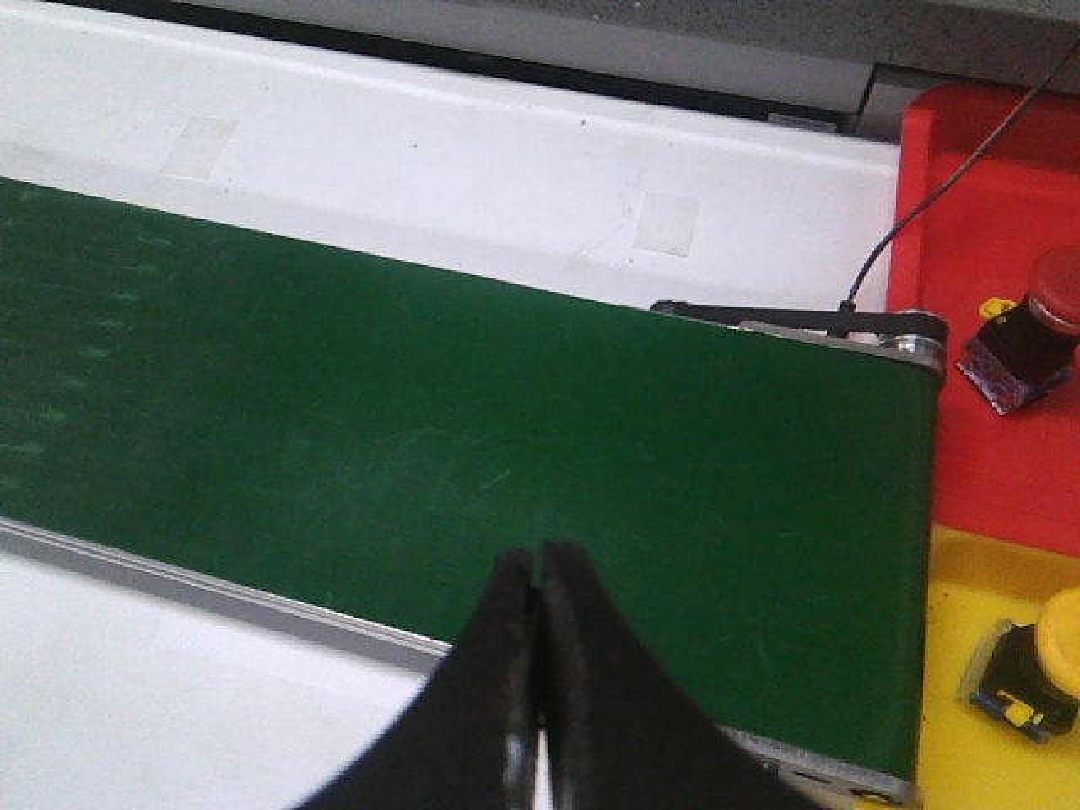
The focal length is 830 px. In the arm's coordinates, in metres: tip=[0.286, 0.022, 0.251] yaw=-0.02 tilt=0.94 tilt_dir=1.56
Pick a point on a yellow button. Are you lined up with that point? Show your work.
Yellow button: pixel (1058, 620)
Spot straight below the gripper: (568, 787)
Gap right in the image ≈ 0.158 m
Gap up in the image ≈ 0.045 m
Image right, in the arm's axes = (cos(yaw), sin(yaw)) = (cos(-0.02), sin(-0.02)) = (1.000, -0.020)
Image up, in the arm's axes = (-sin(yaw), cos(yaw)) = (0.020, 1.000)
Move = gap right × image right + gap up × image up = 0.158 × (1.000, -0.020) + 0.045 × (0.020, 1.000) = (0.159, 0.042) m
New position = tip + move = (0.286, 0.022) + (0.159, 0.042) = (0.445, 0.064) m
Length of the move = √(0.159² + 0.042²) = 0.164 m
Lined up (within 0.02 m)? 0.164 ≥ 0.02, so no
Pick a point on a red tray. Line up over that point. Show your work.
Red tray: pixel (1006, 468)
Spot straight below the gripper: (568, 787)
Gap right in the image ≈ 0.198 m
Gap up in the image ≈ 0.134 m
Image right, in the arm's axes = (cos(yaw), sin(yaw)) = (cos(-0.02), sin(-0.02)) = (1.000, -0.020)
Image up, in the arm's axes = (-sin(yaw), cos(yaw)) = (0.020, 1.000)
Move = gap right × image right + gap up × image up = 0.198 × (1.000, -0.020) + 0.134 × (0.020, 1.000) = (0.201, 0.130) m
New position = tip + move = (0.286, 0.022) + (0.201, 0.130) = (0.487, 0.152) m
Length of the move = √(0.201² + 0.130²) = 0.239 m
Lined up already (within 0.02 m)? 0.239 ≥ 0.02, so no
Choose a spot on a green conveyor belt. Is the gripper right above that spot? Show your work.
Green conveyor belt: pixel (313, 422)
Spot straight below the gripper: (568, 787)
Gap right in the image ≈ -0.093 m
Gap up in the image ≈ 0.127 m
Image right, in the arm's axes = (cos(yaw), sin(yaw)) = (cos(-0.02), sin(-0.02)) = (1.000, -0.020)
Image up, in the arm's axes = (-sin(yaw), cos(yaw)) = (0.020, 1.000)
Move = gap right × image right + gap up × image up = -0.093 × (1.000, -0.020) + 0.127 × (0.020, 1.000) = (-0.090, 0.129) m
New position = tip + move = (0.286, 0.022) + (-0.090, 0.129) = (0.196, 0.151) m
Length of the move = √((-0.090)² + 0.129²) = 0.157 m
Lined up (within 0.02 m)? 0.157 ≥ 0.02, so no
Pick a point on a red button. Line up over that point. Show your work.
Red button: pixel (1055, 274)
Spot straight below the gripper: (568, 787)
Gap right in the image ≈ 0.198 m
Gap up in the image ≈ 0.180 m
Image right, in the arm's axes = (cos(yaw), sin(yaw)) = (cos(-0.02), sin(-0.02)) = (1.000, -0.020)
Image up, in the arm's axes = (-sin(yaw), cos(yaw)) = (0.020, 1.000)
Move = gap right × image right + gap up × image up = 0.198 × (1.000, -0.020) + 0.180 × (0.020, 1.000) = (0.202, 0.176) m
New position = tip + move = (0.286, 0.022) + (0.202, 0.176) = (0.488, 0.198) m
Length of the move = √(0.202² + 0.176²) = 0.268 m
Lined up already (within 0.02 m)? 0.268 ≥ 0.02, so no
